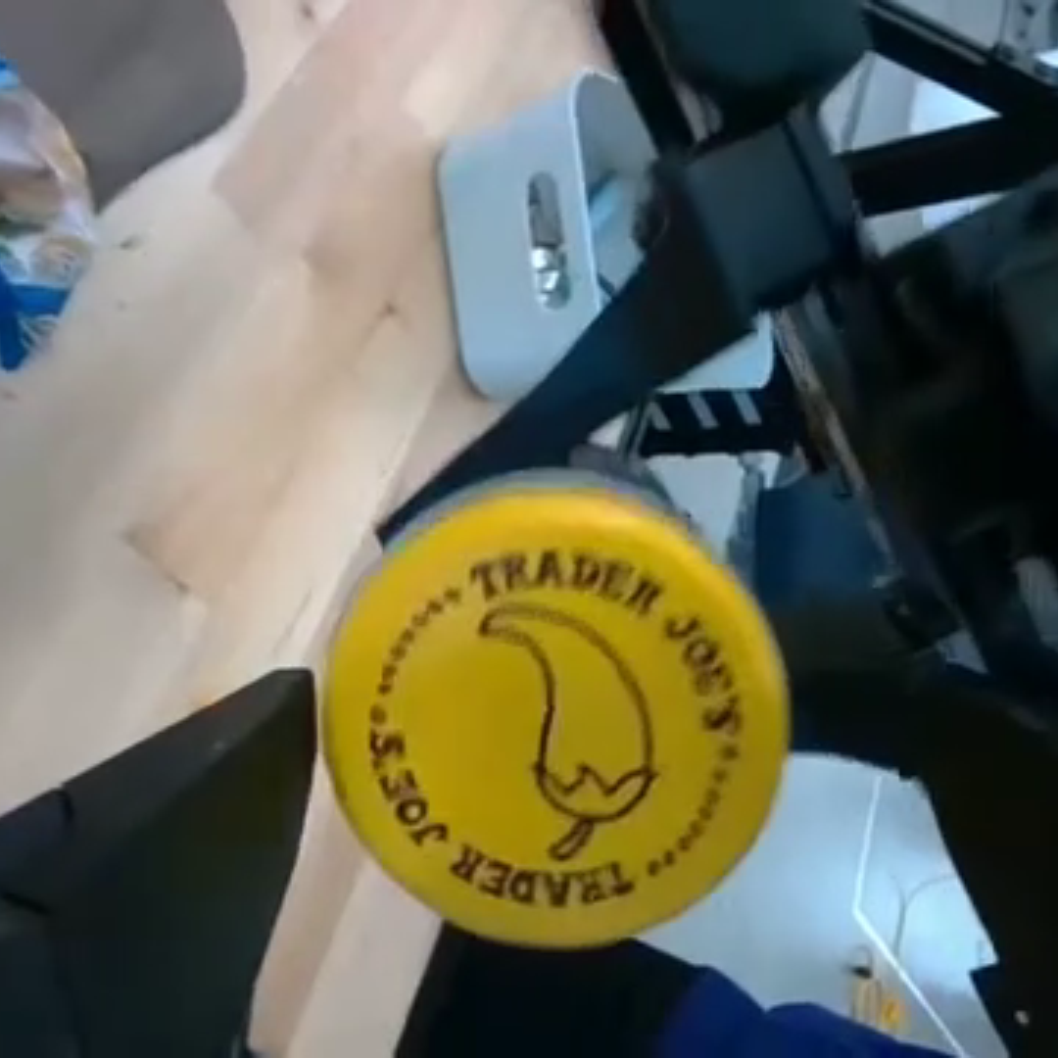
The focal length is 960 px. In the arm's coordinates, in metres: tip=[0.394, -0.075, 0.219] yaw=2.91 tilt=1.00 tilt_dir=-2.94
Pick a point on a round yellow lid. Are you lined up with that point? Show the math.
Round yellow lid: at (553, 747)
Going straight down, the gripper lands at: (619, 703)
Error right in the image ≈ -0.014 m
Error up in the image ≈ -0.002 m
Image right, in the arm's axes = (cos(yaw), sin(yaw)) = (cos(2.91), sin(2.91)) = (-0.973, 0.230)
Image up, in the arm's axes = (-sin(yaw), cos(yaw)) = (-0.230, -0.973)
Move = error right × image right + error up × image up = -0.014 × (-0.973, 0.230) + (-0.002) × (-0.230, -0.973) = (0.014, -0.001) m
Goal = tip + move = (0.394, -0.075) + (0.014, -0.001) = (0.408, -0.076) m
Length of the move = √(0.014² + (-0.001)²) = 0.014 m
Lined up (within 0.02 m)? 0.014 < 0.02, so yes
